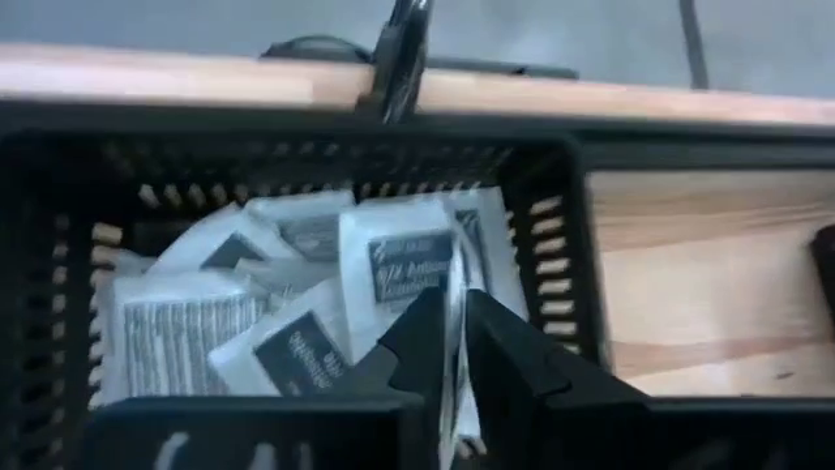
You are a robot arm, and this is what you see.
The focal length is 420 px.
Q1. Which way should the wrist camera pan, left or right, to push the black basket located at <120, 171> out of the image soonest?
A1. Right

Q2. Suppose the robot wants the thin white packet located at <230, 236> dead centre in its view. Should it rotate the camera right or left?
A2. Left

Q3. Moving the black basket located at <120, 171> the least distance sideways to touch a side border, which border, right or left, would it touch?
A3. Left

